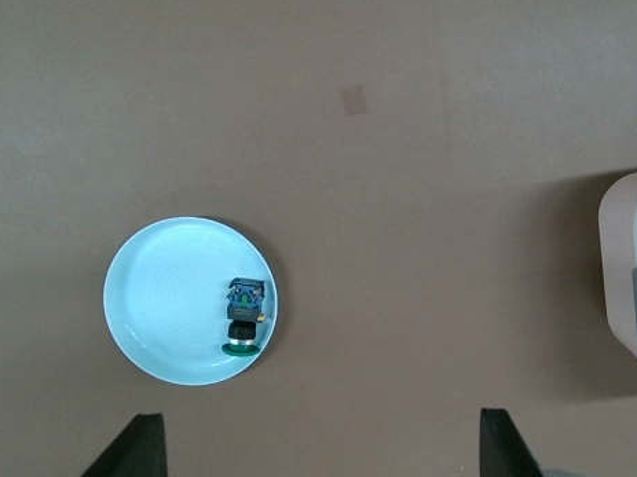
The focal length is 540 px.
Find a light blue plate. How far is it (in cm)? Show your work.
Position in the image: (169, 275)
Endpoints: (190, 217), (190, 384)
Size in pixels = 384 - 217 = 167 px
Physical size ≈ 18.2 cm
Depth = focal length * physical size / size in pixels = 540 * 18.2 / 167 = 58.9 cm
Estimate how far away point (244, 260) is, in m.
0.575
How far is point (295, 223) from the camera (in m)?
0.573
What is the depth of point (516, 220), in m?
0.572
